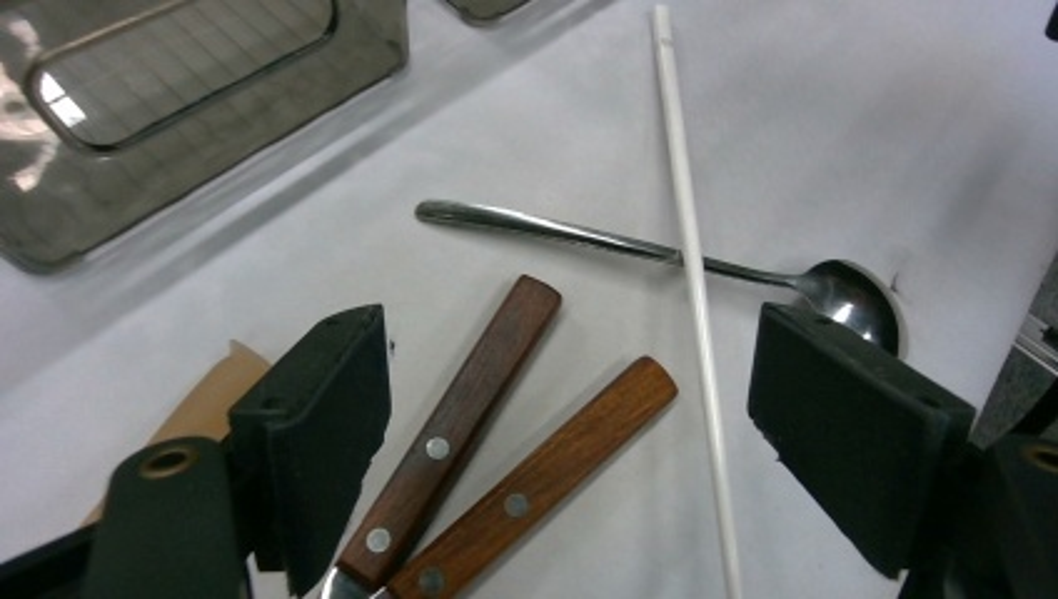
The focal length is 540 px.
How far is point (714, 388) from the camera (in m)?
0.17
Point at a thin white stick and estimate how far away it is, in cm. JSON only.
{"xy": [689, 220], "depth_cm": 20.1}
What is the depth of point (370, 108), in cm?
20.7
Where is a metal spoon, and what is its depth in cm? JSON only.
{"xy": [839, 288], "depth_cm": 18.7}
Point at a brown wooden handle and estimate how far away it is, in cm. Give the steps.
Pixel: (405, 505)
Edges: (430, 419), (474, 448)
Apparent span = sqrt((474 - 430)**2 + (448 - 419)**2) = 53 px
Actual span ~ 1.5 cm
Depth = focal length * actual span / apparent span = 540 * 1.5 / 53 = 15.3 cm
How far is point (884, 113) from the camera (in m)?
0.25
